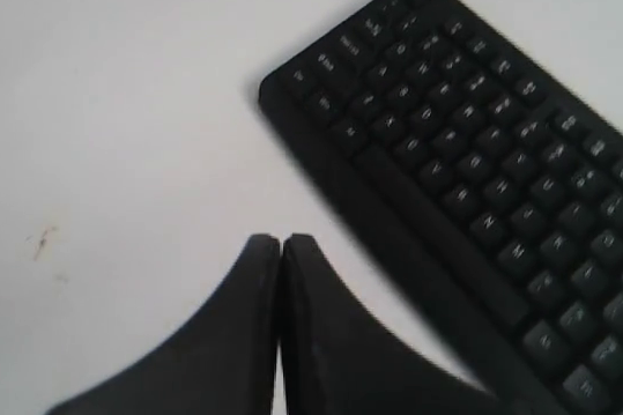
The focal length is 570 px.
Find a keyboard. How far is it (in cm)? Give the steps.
Position in the image: (494, 194)
Endpoints: (412, 299), (607, 124)
Size in the image = √((607 − 412)² + (299 − 124)²) = 262 px
Physical size ≈ 14.4 cm
Depth = focal length × physical size ÷ size in the image = 570 × 14.4 ÷ 262 = 31.3 cm
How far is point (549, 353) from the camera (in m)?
0.262
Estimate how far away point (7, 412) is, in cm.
28.1
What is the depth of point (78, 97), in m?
0.366
